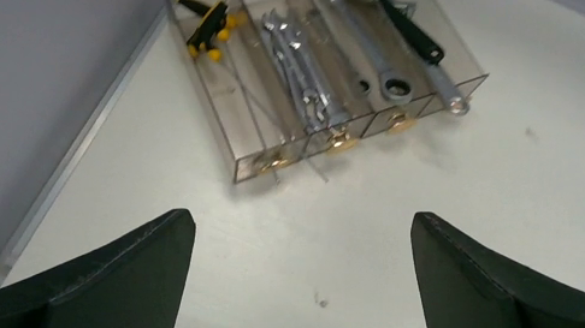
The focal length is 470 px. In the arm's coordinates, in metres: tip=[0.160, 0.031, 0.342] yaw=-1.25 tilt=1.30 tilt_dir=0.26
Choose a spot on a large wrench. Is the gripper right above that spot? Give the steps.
Large wrench: pixel (395, 87)
Where the gripper would land: (240, 321)
Error right in the picture ≈ 0.147 m
Error up in the picture ≈ 0.244 m
Picture right, in the arm's axes = (cos(yaw), sin(yaw)) = (cos(-1.25), sin(-1.25)) = (0.315, -0.949)
Picture up, in the arm's axes = (-sin(yaw), cos(yaw)) = (0.949, 0.315)
Move = error right × picture right + error up × picture up = 0.147 × (0.315, -0.949) + 0.244 × (0.949, 0.315) = (0.278, -0.063) m
Goal = tip + move = (0.160, 0.031) + (0.278, -0.063) = (0.438, -0.032) m
Length of the move = √(0.278² + (-0.063)²) = 0.285 m
Lined up (within 0.02 m)? 0.285 ≥ 0.02, so no
